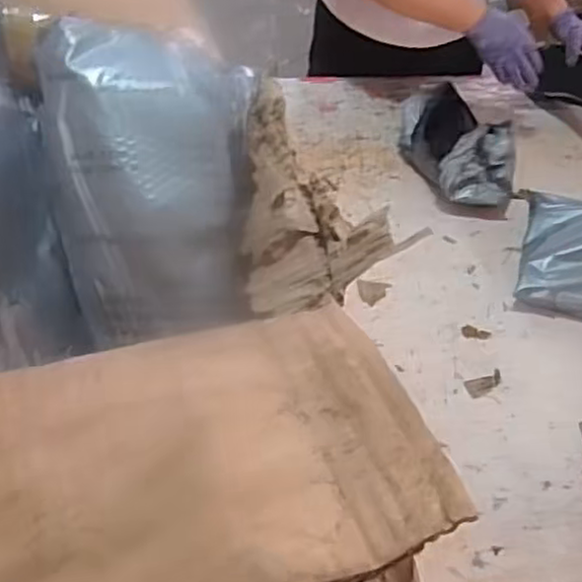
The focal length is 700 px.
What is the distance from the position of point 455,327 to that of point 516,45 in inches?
20.44

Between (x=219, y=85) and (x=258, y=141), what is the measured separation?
0.140 ft

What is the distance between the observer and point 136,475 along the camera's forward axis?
0.27 meters

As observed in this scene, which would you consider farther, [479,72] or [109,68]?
[479,72]

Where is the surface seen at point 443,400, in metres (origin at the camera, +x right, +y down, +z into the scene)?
(0.194, 0.138, 0.887)

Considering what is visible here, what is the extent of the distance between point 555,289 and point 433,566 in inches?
16.87

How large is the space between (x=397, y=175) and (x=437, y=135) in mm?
114

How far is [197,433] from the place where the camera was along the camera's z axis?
281mm

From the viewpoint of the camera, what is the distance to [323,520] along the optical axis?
24.7 centimetres

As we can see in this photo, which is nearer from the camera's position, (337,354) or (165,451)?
(165,451)

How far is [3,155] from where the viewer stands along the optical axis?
43.5cm

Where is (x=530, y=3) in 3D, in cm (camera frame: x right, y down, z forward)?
(45.6, -54.9, 129.6)

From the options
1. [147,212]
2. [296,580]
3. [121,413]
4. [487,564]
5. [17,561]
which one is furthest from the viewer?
[487,564]

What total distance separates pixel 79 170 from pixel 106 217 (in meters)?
0.03

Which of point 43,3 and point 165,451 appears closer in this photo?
point 165,451

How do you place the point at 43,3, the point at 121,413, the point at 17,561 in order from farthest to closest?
the point at 43,3 > the point at 121,413 > the point at 17,561

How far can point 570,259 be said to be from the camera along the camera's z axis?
3.255ft

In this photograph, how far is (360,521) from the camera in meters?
0.25

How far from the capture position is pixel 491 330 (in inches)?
38.04

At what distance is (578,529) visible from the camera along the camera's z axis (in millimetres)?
782

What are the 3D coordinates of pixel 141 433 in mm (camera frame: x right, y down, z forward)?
(-59, 56, 283)

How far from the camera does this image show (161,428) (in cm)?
28.4

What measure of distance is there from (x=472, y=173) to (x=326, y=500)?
0.94 metres
